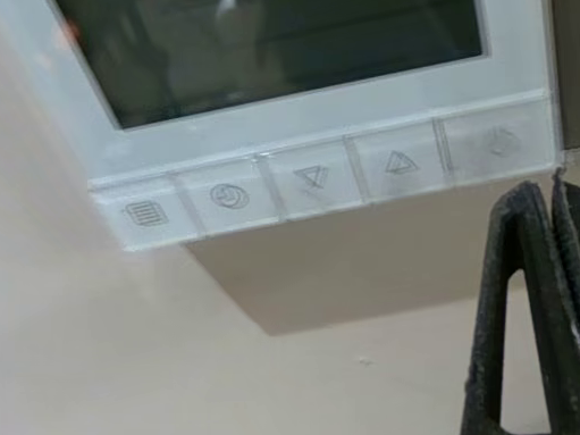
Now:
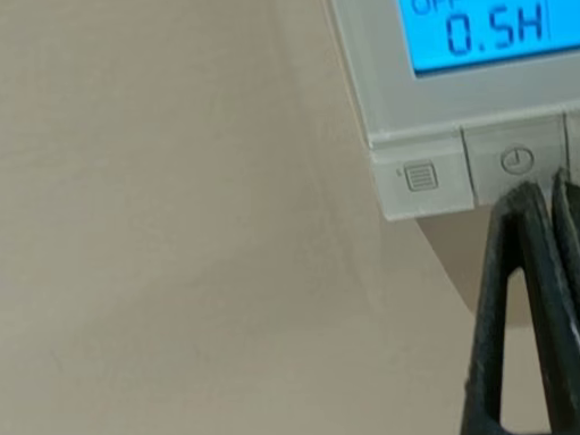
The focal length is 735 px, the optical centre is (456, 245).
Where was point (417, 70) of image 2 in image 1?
[118, 125]
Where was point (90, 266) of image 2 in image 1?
out of view
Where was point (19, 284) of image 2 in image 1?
out of view
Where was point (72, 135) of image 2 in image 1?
out of view
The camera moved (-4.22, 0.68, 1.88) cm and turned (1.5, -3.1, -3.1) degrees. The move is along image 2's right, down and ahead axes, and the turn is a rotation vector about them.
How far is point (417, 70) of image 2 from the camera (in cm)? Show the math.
Match in image 1: (118, 125)
Lens distortion: small
Without the rotation = (118, 125) rotated by (-1.5, 3.1, 3.1) degrees = (173, 131)
Shift in x = 173 - 417 = -244 px
Pixels from centre = 173 - 456 = -283 px
Depth = (focal length * move right - pixels from centre * move ahead) / shift = (735 * (-4.22) - (-283) * 1.88) / (-244) = (-3101.7 - (-532.04)) / (-244) = -2569.66 / (-244) = 10.5 cm
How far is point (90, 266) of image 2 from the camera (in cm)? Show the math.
Match in image 1: out of view, so can't triangulate
Estimated depth ≈ 14.6 cm
